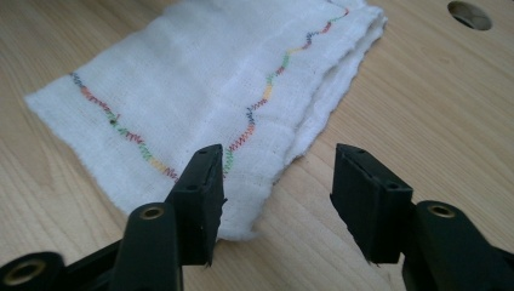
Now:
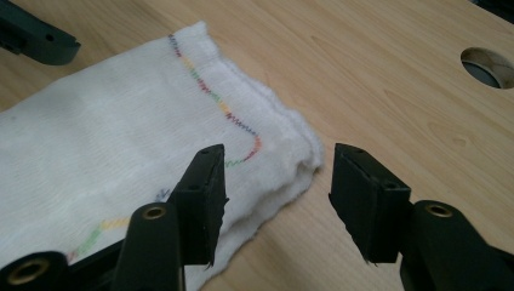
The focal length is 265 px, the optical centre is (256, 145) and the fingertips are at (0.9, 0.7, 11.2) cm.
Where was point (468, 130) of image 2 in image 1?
[451, 54]
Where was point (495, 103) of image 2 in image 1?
[473, 40]
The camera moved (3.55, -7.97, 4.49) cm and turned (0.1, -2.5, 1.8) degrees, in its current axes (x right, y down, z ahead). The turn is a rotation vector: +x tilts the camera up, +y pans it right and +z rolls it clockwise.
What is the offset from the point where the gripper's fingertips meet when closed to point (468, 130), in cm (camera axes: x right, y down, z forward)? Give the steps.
In image 1: (451, 54)
Lens distortion: small
With the camera's turn undone = (451, 54) rotated by (-0.1, 2.5, -1.8) degrees = (466, 45)
Shift in y = 45 - 130 = -85 px
Pixels from centre = 45 - 145 = -100 px
Depth = (focal length * move down - pixels from centre * move ahead) / shift = (265 * (-7.97) - (-100) * 4.49) / (-85) = (-2112.05 - (-449)) / (-85) = -1663.05 / (-85) = 19.6 cm
Right of the camera ~ 15.9 cm
Down from the camera ~ -1.1 cm
Offset = (right, down, depth) - fingertips = (15.9, -1.1, 19.6) - (0.9, 0.7, 11.2) = (15.0, -1.8, 8.4) cm
Between the fingers? no
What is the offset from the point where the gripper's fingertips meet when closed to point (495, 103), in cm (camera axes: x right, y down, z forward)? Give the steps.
In image 1: (473, 40)
Lens distortion: small
With the camera's turn undone = (473, 40) rotated by (-0.1, 2.5, -1.8) degrees = (489, 29)
Shift in y = 29 - 103 = -74 px
Pixels from centre = 29 - 145 = -116 px
Depth = (focal length * move down - pixels from centre * move ahead) / shift = (265 * (-7.97) - (-116) * 4.49) / (-74) = (-2112.05 - (-520.84)) / (-74) = -1591.21 / (-74) = 21.5 cm
Right of the camera ~ 19.6 cm
Down from the camera ~ -3.4 cm
Offset = (right, down, depth) - fingertips = (19.6, -3.4, 21.5) - (0.9, 0.7, 11.2) = (18.7, -4.1, 10.3) cm
Between the fingers? no
